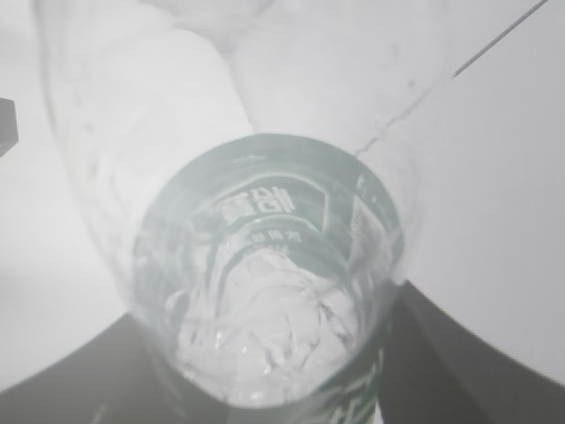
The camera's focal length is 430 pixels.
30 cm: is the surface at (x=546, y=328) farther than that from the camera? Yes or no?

yes

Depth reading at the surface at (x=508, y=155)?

~37.6 cm

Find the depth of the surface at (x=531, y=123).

~36.5 cm

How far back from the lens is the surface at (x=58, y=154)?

~38.1 cm

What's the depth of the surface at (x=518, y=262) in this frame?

~38.3 cm

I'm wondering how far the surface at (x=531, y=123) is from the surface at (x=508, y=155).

~3.2 cm

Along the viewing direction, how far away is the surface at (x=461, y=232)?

~40.5 cm

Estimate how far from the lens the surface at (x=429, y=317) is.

~8.7 cm

